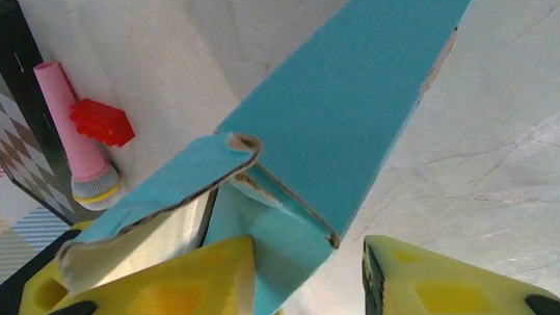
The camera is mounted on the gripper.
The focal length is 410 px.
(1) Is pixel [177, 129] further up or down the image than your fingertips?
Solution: up
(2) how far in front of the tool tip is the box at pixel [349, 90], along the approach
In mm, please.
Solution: 23 millimeters
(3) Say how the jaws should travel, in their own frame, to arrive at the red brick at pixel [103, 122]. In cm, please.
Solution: left by 18.7 centimeters; down by 11.0 centimeters; forward by 26.1 centimeters
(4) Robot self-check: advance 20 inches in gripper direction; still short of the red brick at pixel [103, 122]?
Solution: no
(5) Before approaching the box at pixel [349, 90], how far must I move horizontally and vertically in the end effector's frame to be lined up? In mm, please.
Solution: right by 10 millimeters; up by 31 millimeters
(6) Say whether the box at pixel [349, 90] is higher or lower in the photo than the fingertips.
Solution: higher
